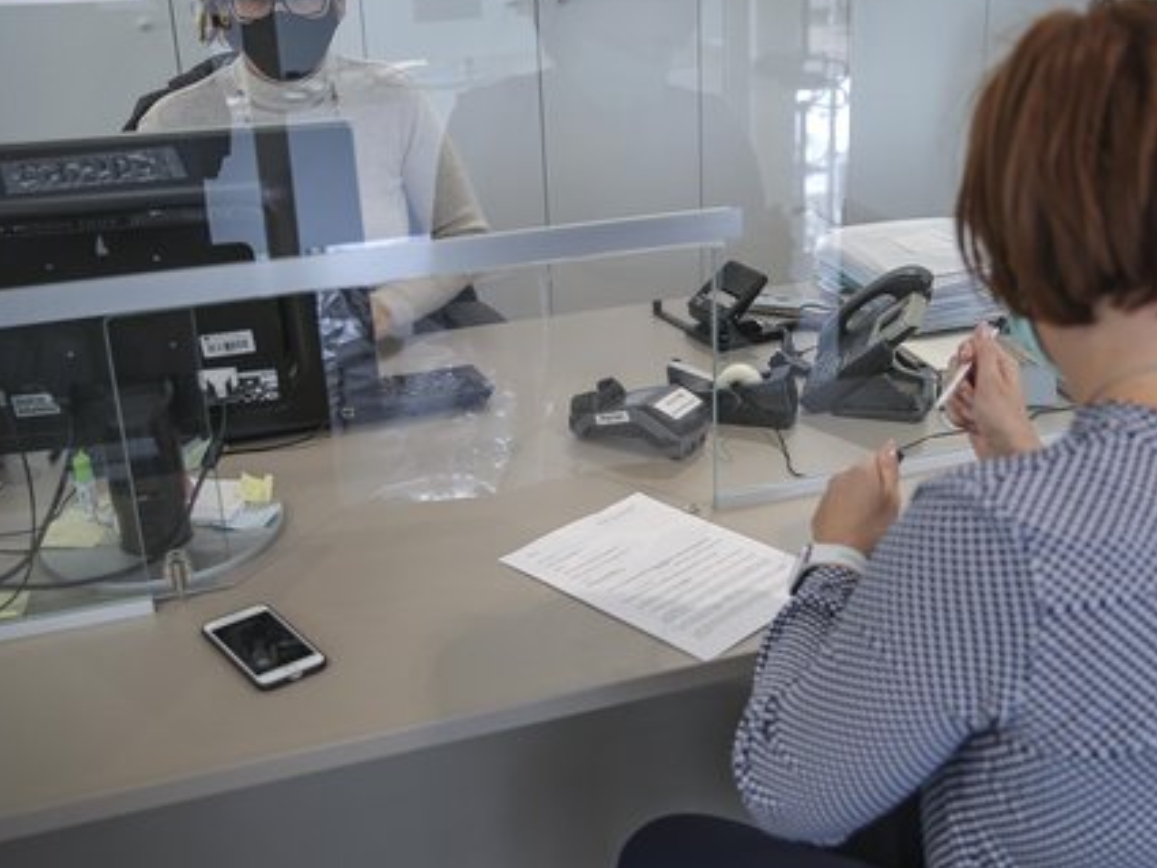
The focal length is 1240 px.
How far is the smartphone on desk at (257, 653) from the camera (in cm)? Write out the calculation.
Edges: (201, 629), (327, 662)
Real span across the line of sight ≈ 12.9 cm
Span in pixels = √((327 - 201)² + (662 - 629)²) = 130 px
Distance = focal length × real span / span in pixels = 1240 × 12.9 / 130 = 123.0 cm
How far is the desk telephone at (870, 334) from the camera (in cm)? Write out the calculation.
Edges: (896, 267), (896, 421)
Real span across the line of sight ≈ 22.3 cm
Span in pixels = 421 - 267 = 154 px
Distance = focal length × real span / span in pixels = 1240 × 22.3 / 154 = 179.6 cm
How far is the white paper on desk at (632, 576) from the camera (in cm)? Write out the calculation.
Edges: (544, 534), (769, 624)
Real span across the line of sight ≈ 26.8 cm
Span in pixels = √((769 - 544)² + (624 - 534)²) = 242 px
Distance = focal length × real span / span in pixels = 1240 × 26.8 / 242 = 137.3 cm
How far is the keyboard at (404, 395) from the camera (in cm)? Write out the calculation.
Edges: (334, 403), (493, 386)
Real span across the line of sight ≈ 22.0 cm
Span in pixels = √((493 - 334)² + (403 - 386)²) = 160 px
Distance = focal length × real span / span in pixels = 1240 × 22.0 / 160 = 170.5 cm
